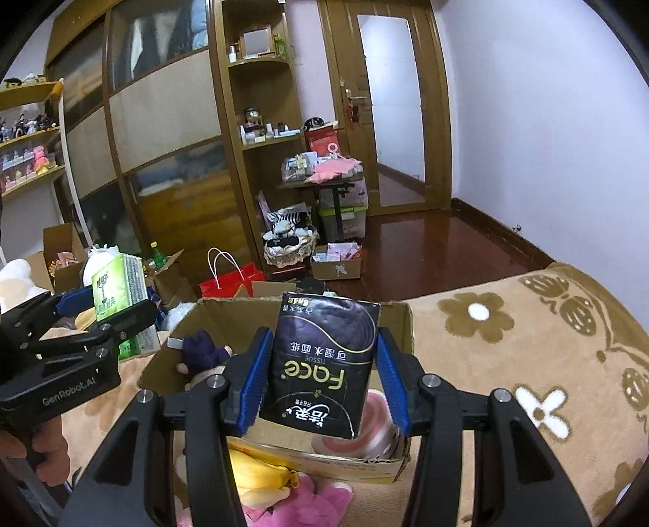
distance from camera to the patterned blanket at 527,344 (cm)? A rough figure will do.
24 centimeters
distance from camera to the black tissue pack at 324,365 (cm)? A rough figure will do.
10 centimeters
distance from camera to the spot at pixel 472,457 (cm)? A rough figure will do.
15 centimeters
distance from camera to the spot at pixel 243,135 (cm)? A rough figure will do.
100 centimeters
